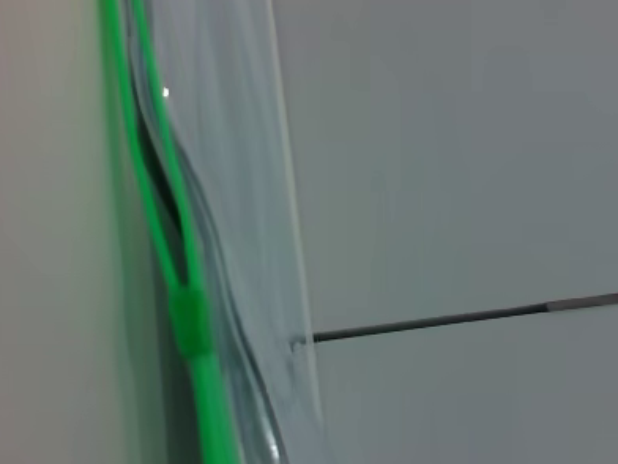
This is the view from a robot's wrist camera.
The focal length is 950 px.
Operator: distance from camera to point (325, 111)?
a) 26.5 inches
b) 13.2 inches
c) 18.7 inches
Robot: c)
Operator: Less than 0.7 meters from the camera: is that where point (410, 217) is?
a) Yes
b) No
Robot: a)
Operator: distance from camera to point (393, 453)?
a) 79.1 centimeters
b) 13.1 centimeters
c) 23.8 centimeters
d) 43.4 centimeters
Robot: d)
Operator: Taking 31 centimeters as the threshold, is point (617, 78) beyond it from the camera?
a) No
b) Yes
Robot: b)
